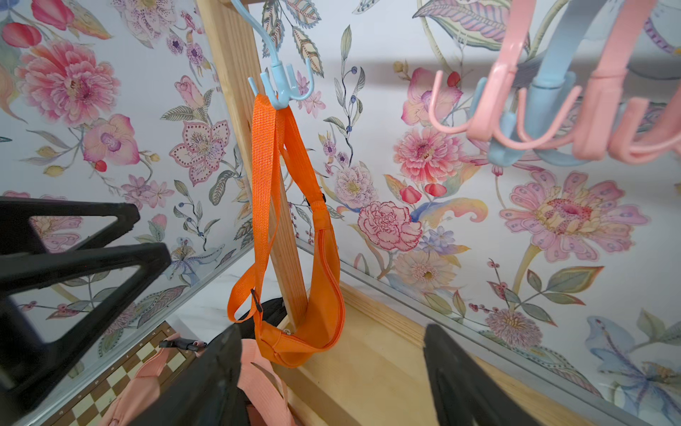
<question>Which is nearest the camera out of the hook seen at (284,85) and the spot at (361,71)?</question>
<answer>the hook seen at (284,85)</answer>
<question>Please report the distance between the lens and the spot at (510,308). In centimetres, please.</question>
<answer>47.5 cm</answer>
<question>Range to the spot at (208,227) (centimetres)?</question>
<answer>69.0 cm</answer>
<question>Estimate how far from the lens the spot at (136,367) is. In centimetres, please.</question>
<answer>46.6 cm</answer>
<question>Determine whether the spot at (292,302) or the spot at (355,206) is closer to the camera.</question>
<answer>the spot at (292,302)</answer>
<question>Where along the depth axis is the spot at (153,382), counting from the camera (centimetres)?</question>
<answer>39.9 cm</answer>
